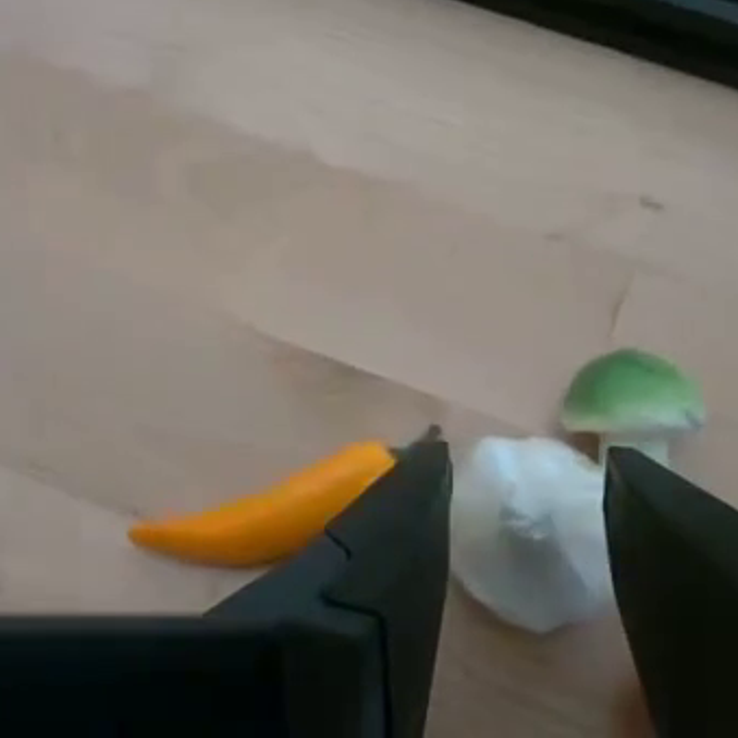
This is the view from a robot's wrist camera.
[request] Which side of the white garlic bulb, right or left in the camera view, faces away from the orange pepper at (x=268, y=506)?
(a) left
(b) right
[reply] b
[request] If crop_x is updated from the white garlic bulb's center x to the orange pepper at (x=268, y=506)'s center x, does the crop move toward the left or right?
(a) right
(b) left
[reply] b
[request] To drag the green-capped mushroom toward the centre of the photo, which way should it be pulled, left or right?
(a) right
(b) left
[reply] b
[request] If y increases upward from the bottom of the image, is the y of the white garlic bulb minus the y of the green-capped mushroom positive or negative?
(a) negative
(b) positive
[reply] a
